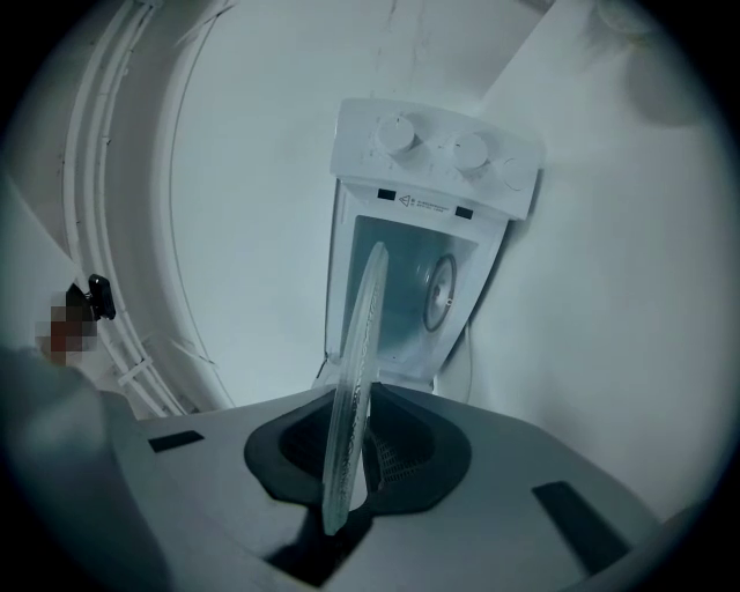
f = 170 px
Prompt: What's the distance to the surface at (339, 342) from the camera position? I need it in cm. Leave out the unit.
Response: 33.7

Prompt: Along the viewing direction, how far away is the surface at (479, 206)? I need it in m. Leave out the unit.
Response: 0.178

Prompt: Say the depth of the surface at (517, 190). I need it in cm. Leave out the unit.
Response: 14.9

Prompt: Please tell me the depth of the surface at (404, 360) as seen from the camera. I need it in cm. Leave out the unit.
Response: 39.3

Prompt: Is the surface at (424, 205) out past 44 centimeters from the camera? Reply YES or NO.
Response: NO

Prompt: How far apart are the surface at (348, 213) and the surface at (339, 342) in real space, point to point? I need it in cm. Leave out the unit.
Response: 23.6

